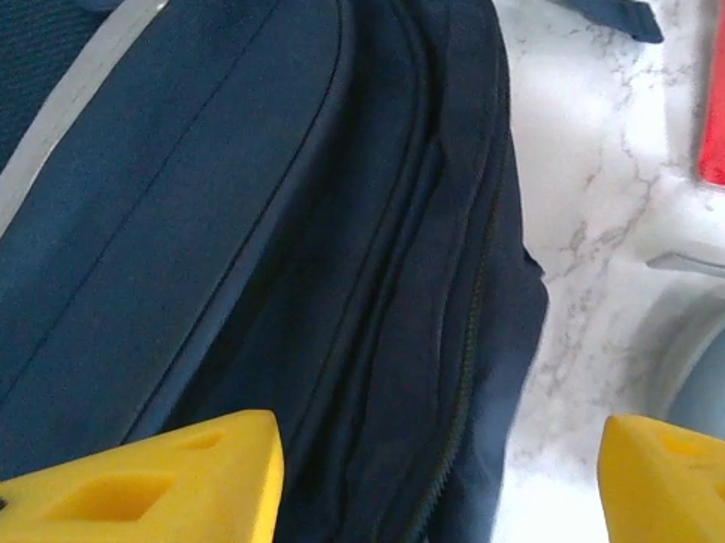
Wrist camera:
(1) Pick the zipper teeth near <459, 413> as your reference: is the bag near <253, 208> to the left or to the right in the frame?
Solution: left
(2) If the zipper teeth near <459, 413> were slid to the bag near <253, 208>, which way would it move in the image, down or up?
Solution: up
